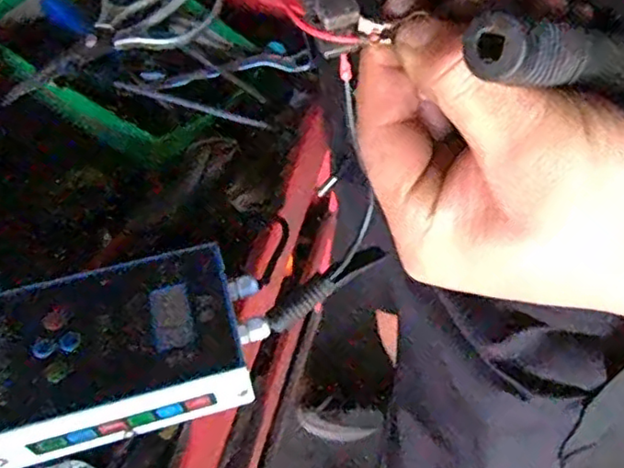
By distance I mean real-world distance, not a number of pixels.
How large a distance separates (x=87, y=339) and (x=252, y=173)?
192 mm

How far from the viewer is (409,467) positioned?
510 mm

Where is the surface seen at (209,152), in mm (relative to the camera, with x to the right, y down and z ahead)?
(-84, -68, 527)

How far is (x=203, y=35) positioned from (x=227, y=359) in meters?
0.324

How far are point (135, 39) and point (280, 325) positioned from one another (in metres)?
0.311

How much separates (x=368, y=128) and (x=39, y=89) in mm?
408

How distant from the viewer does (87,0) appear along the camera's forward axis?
1.905 feet

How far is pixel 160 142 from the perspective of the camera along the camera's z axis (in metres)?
0.534

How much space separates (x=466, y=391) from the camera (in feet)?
1.486

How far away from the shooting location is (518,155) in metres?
0.170

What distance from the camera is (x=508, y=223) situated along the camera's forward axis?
0.590ft

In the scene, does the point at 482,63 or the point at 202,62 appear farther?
the point at 202,62

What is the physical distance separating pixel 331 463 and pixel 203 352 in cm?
80.1

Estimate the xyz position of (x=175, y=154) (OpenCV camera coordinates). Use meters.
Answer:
(-0.113, -0.065, 0.530)

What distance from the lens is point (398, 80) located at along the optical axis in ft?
0.649

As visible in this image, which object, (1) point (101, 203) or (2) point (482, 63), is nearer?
(2) point (482, 63)

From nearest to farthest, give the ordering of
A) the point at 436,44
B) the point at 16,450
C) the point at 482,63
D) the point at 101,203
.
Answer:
the point at 482,63, the point at 436,44, the point at 16,450, the point at 101,203

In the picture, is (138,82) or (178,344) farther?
(138,82)

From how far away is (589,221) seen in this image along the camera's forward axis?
0.170 m

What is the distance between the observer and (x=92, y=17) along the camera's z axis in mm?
559

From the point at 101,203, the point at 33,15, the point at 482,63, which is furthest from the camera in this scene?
the point at 33,15

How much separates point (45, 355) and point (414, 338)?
274 mm

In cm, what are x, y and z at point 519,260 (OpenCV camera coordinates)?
(6.1, 0.8, 18.4)
